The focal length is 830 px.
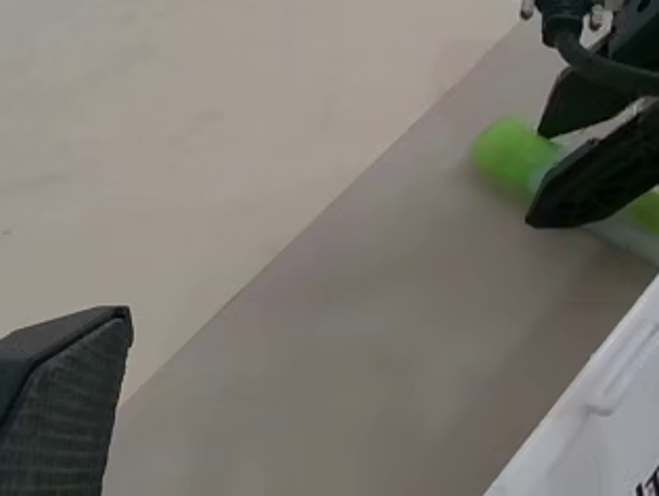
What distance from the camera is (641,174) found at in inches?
11.19

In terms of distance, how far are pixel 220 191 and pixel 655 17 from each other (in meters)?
0.224

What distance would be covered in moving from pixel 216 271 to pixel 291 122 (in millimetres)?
95

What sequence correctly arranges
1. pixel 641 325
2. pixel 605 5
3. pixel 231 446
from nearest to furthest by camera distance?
pixel 641 325 < pixel 605 5 < pixel 231 446

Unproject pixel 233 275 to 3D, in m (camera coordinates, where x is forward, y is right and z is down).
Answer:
(0.361, -0.041, 0.012)

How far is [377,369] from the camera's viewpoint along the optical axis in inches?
12.11

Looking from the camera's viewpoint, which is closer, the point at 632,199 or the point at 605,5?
the point at 605,5

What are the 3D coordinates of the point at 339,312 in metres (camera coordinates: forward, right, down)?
(0.332, 0.004, 0.026)

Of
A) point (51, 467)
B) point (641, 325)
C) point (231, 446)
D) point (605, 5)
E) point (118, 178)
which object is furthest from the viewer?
point (118, 178)

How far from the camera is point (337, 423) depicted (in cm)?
29.6

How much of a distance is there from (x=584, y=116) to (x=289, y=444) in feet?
0.533

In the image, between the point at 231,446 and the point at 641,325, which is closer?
the point at 641,325

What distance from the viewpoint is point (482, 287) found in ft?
1.049

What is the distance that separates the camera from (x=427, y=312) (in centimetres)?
32.0

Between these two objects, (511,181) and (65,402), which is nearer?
(65,402)

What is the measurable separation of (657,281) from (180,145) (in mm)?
289

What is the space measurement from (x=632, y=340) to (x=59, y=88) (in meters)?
0.393

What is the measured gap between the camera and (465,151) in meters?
0.375

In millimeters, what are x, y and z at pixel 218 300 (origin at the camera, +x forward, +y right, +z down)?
(353, -47, 22)

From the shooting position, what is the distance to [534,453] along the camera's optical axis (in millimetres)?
165

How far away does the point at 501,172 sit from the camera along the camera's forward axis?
35.7 cm

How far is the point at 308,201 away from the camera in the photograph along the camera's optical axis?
0.379m

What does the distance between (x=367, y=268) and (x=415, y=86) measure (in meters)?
0.116
